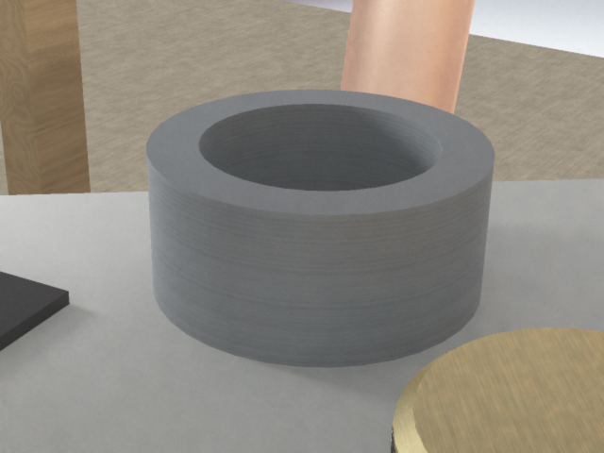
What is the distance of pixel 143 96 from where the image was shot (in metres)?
4.278

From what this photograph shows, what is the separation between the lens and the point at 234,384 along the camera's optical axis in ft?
0.966

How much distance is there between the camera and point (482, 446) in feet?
0.700

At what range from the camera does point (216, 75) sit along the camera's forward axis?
179.00 inches

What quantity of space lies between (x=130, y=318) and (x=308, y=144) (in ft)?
0.300

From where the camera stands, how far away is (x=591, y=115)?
4.158m

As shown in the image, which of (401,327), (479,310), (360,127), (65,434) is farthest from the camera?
(360,127)

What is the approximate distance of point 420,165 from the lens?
1.157 feet

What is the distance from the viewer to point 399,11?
637 mm

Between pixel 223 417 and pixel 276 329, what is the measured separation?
0.032 metres

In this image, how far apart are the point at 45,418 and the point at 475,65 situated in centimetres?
461.6

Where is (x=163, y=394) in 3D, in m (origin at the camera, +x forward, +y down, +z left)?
(0.289, 0.046, 0.038)

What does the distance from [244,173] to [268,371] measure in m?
0.089

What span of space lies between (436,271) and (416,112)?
76 mm

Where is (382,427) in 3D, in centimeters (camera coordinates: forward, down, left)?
(27.8, 5.3, -2.1)

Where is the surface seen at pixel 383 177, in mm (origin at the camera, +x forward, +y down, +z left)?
(369, -17, -28)

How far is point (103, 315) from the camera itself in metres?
0.327

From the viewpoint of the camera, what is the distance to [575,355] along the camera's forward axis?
0.805ft

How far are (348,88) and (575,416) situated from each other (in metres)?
0.473

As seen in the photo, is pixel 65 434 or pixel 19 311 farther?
pixel 19 311

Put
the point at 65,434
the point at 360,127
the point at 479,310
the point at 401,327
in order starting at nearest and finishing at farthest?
the point at 65,434, the point at 401,327, the point at 479,310, the point at 360,127

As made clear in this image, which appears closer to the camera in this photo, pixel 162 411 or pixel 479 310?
pixel 162 411

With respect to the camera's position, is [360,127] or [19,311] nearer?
[19,311]
